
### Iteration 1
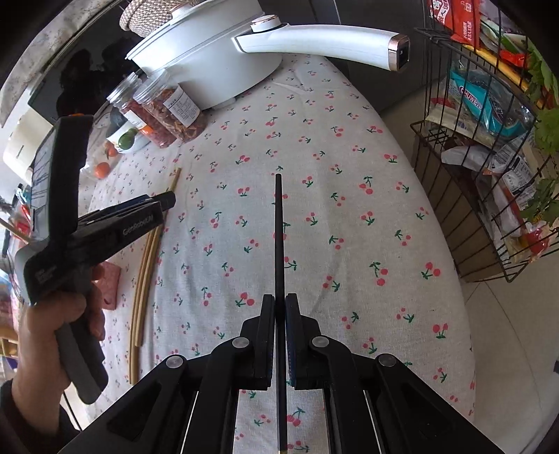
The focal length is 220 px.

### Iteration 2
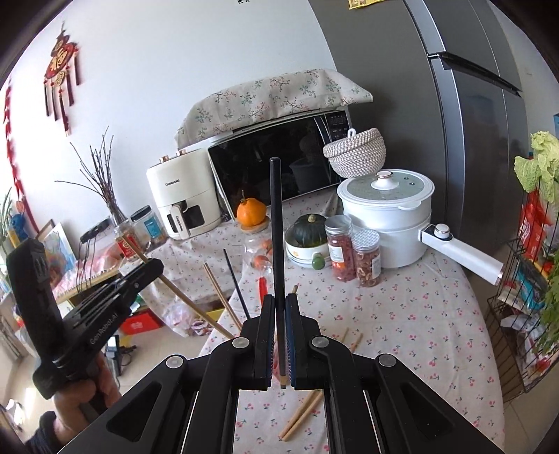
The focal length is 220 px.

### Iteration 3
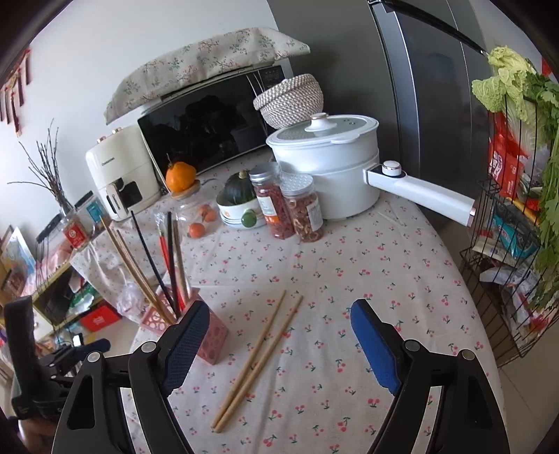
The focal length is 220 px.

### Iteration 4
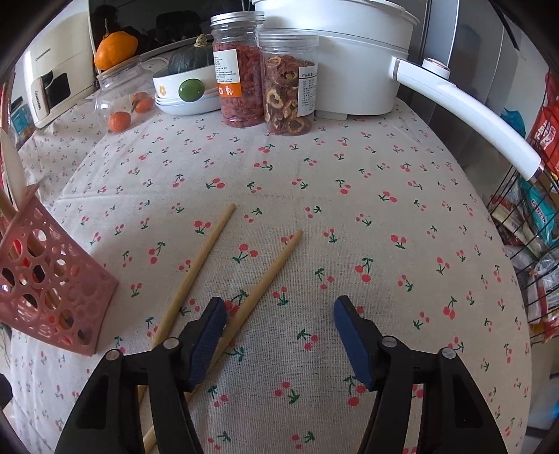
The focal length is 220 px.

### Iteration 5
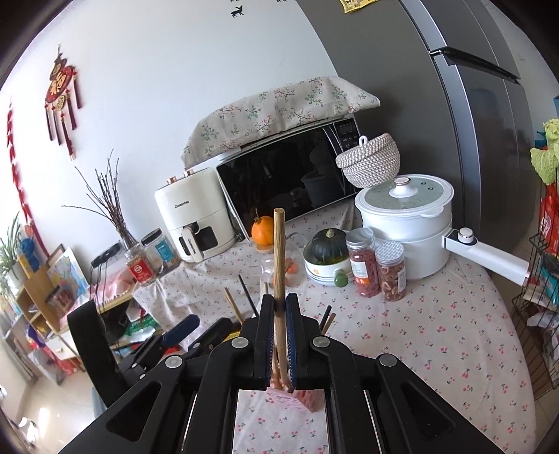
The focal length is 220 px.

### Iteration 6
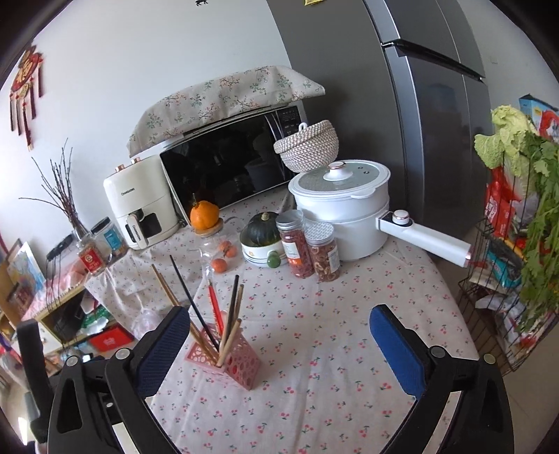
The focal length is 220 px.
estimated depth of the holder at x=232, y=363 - 0.27m
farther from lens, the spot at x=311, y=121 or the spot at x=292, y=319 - the spot at x=311, y=121
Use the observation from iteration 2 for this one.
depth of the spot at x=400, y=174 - 0.46m
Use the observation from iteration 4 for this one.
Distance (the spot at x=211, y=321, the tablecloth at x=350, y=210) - 0.13m
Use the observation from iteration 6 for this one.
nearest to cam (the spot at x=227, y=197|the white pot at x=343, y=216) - the white pot at x=343, y=216
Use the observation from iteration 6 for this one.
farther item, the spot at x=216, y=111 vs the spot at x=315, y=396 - the spot at x=216, y=111
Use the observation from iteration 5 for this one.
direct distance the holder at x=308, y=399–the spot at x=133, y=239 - 0.98m
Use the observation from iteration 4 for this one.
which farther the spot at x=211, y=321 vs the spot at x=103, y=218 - the spot at x=103, y=218
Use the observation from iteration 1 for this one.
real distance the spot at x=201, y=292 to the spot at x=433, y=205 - 0.42m
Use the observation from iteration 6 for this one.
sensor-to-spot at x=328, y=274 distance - 0.45m
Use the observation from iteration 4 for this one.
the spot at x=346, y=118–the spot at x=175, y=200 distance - 0.24m
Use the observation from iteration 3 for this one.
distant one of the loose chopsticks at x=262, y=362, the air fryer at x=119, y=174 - the air fryer
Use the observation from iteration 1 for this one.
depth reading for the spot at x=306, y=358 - 0.07m
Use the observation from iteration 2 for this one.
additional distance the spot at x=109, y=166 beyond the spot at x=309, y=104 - 0.20m
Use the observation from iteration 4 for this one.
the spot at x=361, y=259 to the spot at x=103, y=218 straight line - 0.23m
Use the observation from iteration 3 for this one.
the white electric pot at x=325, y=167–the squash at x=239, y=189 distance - 0.20m
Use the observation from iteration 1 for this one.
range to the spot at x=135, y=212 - 0.12m
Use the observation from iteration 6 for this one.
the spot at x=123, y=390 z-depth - 0.04m
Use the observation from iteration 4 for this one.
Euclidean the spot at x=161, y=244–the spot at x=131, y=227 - 0.04m
